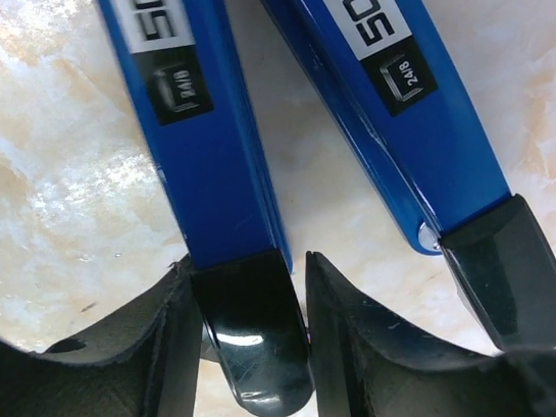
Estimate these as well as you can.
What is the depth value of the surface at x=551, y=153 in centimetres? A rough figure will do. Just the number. 19
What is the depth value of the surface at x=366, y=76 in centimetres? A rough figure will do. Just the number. 11
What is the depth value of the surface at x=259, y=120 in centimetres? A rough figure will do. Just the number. 15
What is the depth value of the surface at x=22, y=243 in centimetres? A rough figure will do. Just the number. 16
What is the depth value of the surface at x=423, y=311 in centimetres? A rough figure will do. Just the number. 24
